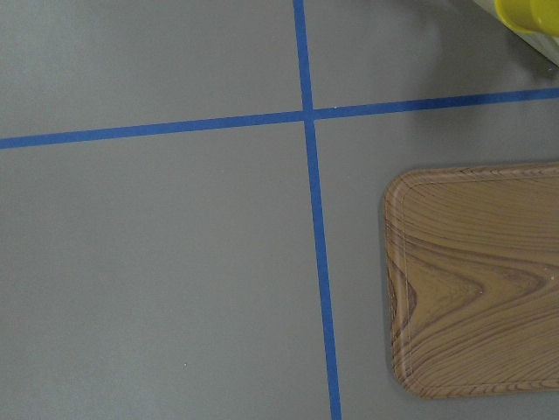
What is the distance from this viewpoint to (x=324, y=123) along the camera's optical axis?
15.59 inches

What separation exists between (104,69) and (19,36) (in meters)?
0.091

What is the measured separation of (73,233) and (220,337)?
0.580 ft

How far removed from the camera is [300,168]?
39.7 centimetres

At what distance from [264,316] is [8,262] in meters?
0.258

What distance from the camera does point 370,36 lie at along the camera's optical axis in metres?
0.394

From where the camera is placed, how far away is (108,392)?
40.1 cm

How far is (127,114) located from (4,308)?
0.747 ft

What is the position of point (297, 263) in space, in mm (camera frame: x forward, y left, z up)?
(398, -18, -51)

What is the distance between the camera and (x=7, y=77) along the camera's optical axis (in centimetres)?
39.6

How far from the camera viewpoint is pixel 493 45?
1.294 feet

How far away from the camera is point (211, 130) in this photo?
39.6 centimetres

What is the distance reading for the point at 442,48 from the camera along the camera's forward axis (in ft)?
1.294

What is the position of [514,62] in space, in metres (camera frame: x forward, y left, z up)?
(0.395, -0.230, 0.146)

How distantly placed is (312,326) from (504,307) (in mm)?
182

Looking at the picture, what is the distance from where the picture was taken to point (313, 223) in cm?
39.7

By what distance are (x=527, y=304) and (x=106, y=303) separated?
1.331 ft

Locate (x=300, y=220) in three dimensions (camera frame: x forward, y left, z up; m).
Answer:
(0.397, -0.020, -0.008)
